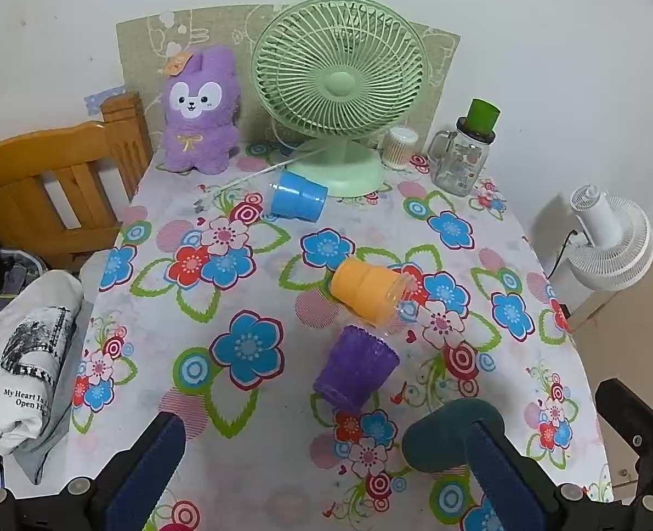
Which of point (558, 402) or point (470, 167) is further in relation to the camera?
point (470, 167)

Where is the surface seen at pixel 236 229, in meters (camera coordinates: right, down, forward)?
(-0.132, -0.055, 0.485)

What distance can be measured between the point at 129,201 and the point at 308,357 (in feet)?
1.815

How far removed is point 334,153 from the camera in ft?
1.861

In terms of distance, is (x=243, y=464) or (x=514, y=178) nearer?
(x=243, y=464)

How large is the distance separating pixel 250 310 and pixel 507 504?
0.366 meters

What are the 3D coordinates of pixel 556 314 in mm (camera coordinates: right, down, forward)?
(384, 66, 462)

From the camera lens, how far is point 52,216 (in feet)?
2.099

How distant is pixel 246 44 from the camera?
1.570ft

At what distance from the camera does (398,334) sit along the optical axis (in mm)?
403

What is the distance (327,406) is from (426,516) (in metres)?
0.165

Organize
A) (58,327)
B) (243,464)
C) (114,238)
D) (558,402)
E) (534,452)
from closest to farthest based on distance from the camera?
(243,464)
(534,452)
(558,402)
(58,327)
(114,238)

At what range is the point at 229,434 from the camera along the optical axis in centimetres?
30.3

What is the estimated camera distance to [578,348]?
3.990ft

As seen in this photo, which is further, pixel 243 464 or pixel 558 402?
pixel 558 402

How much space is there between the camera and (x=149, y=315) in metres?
0.377

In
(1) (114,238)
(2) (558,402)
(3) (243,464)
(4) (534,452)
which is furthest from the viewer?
(1) (114,238)

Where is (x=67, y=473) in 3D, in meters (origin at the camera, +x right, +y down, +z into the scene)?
(-0.289, 0.213, 0.234)

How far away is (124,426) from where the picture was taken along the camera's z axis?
0.287 meters

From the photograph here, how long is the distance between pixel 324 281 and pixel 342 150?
259mm

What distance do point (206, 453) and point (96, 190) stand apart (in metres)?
0.625

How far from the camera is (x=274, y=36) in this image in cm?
32.9

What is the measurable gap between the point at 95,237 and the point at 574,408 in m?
1.036
